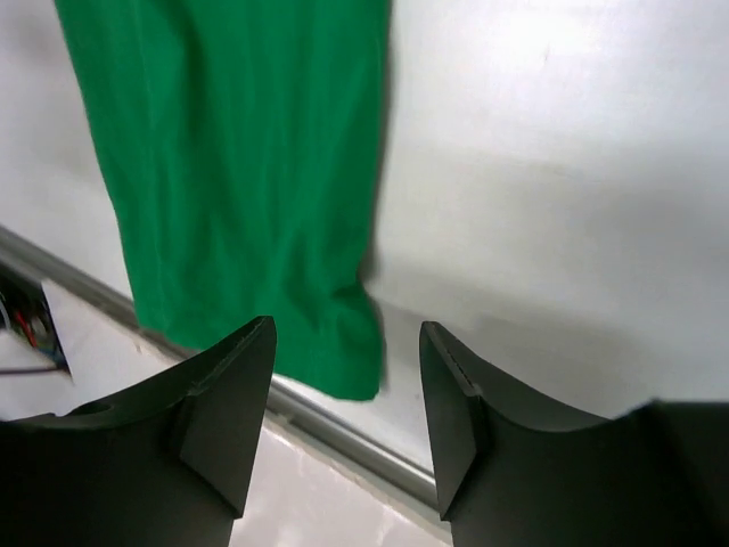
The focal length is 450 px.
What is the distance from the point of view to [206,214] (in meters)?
0.235

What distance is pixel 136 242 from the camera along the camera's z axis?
0.294 meters

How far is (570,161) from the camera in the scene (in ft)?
0.443

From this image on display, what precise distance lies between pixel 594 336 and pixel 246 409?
0.381 ft

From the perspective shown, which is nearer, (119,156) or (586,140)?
(586,140)

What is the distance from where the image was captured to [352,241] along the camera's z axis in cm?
19.1

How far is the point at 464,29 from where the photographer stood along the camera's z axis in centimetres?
13.7

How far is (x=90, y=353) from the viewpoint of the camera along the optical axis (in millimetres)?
415

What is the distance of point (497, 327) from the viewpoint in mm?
172

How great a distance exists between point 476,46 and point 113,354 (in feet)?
1.250

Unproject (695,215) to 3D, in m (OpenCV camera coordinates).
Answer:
(0.093, -0.018, 0.123)

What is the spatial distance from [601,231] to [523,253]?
0.026m

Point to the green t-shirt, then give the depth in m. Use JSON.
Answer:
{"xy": [228, 149], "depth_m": 0.212}

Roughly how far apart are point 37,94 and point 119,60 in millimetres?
106

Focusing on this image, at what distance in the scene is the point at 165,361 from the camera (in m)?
0.336

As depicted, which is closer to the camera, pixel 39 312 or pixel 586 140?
pixel 586 140

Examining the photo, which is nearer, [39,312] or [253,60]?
[253,60]

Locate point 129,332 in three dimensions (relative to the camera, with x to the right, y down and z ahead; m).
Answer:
(-0.188, 0.041, 0.353)

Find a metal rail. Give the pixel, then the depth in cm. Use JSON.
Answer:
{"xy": [342, 427], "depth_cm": 25.4}
